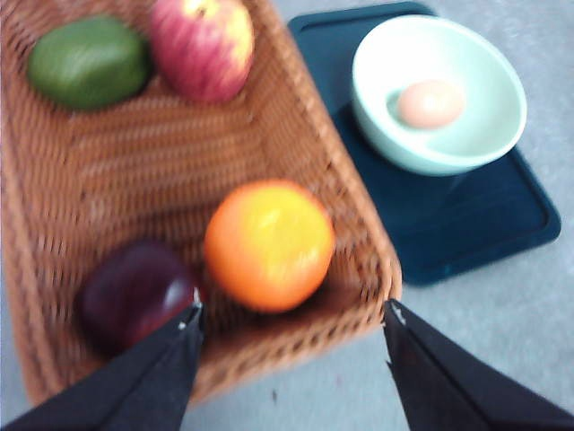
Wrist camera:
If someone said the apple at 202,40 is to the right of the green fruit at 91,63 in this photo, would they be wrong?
No

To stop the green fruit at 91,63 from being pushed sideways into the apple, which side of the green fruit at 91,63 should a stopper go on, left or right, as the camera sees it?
Right

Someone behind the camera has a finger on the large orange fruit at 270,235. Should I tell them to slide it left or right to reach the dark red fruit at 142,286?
Left

